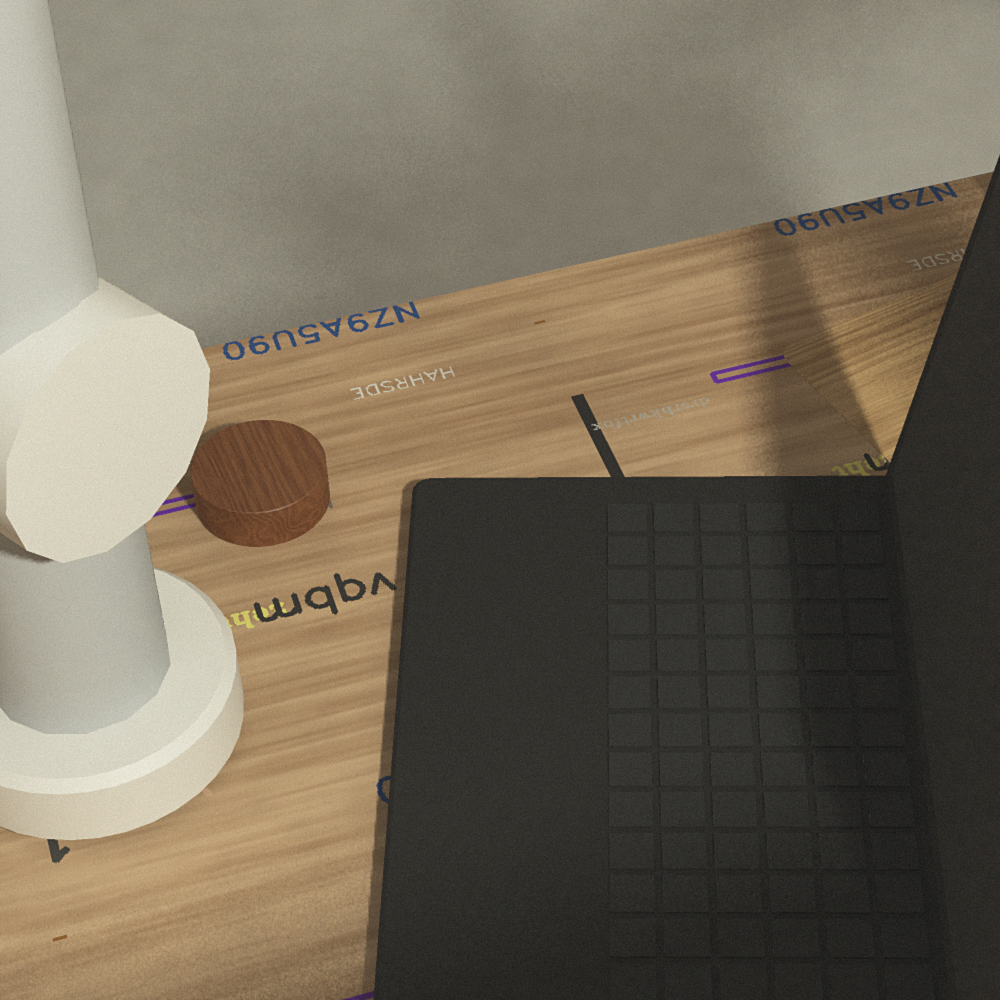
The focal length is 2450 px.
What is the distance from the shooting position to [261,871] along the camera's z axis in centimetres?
90.5

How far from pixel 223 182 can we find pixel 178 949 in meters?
1.712

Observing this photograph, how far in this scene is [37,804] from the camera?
90.0 centimetres

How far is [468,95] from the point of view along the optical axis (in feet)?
8.556

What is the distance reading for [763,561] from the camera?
991mm

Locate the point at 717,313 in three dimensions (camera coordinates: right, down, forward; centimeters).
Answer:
(9.9, -8.5, 112.2)

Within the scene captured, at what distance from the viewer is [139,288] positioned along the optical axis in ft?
7.861

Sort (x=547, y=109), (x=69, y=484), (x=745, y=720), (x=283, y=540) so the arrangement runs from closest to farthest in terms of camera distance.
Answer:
(x=69, y=484), (x=745, y=720), (x=283, y=540), (x=547, y=109)

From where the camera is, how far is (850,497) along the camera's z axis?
1017 millimetres

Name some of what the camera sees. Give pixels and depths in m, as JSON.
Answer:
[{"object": "cylinder", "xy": [260, 483], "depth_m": 1.023}]

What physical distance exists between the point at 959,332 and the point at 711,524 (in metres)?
0.136

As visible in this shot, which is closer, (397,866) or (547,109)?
(397,866)

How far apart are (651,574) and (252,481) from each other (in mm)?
172

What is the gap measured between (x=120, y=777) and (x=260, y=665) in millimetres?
98

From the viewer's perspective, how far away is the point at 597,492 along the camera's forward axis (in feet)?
3.359

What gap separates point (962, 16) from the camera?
2.682 m

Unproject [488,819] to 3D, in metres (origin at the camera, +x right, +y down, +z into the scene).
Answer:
(-0.004, 0.118, 0.903)

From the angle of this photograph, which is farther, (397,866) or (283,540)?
(283,540)
